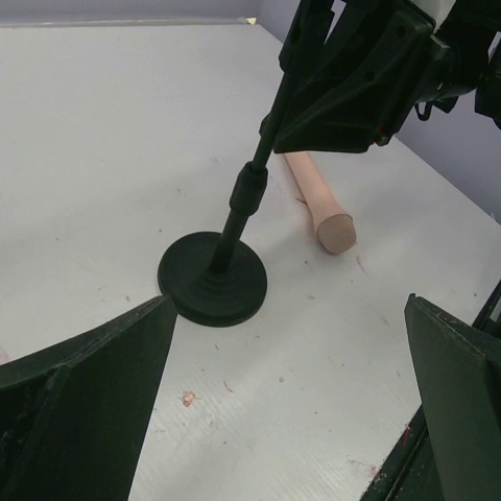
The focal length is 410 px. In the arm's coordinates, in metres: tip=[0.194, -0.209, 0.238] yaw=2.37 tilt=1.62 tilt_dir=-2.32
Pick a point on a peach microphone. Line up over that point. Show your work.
Peach microphone: pixel (332, 221)
Spot straight below the gripper: (184, 473)
Offset right in the image ≈ 0.113 m
Offset up in the image ≈ 0.274 m
Image right, in the arm's axes = (cos(yaw), sin(yaw)) = (cos(2.37), sin(2.37)) = (-0.717, 0.697)
Image up, in the arm's axes = (-sin(yaw), cos(yaw)) = (-0.697, -0.717)
Move = offset right × image right + offset up × image up = 0.113 × (-0.717, 0.697) + 0.274 × (-0.697, -0.717) = (-0.272, -0.118) m
Goal = tip + move = (0.194, -0.209) + (-0.272, -0.118) = (-0.078, -0.327) m
Length of the move = √((-0.272)² + (-0.118)²) = 0.296 m
Already lined up (within 0.02 m)? 0.296 ≥ 0.02, so no
